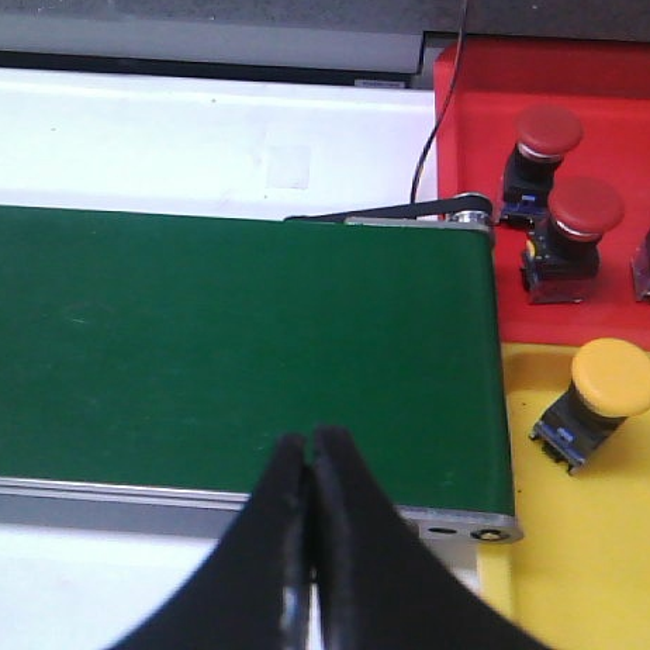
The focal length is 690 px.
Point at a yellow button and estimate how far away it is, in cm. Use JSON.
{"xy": [614, 374], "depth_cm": 30.8}
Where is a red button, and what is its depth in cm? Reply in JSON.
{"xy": [549, 128], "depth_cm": 39.4}
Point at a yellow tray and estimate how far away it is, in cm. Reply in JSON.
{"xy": [601, 573], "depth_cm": 33.4}
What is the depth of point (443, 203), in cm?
37.8
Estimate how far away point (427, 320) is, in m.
0.34
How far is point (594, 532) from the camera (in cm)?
34.4
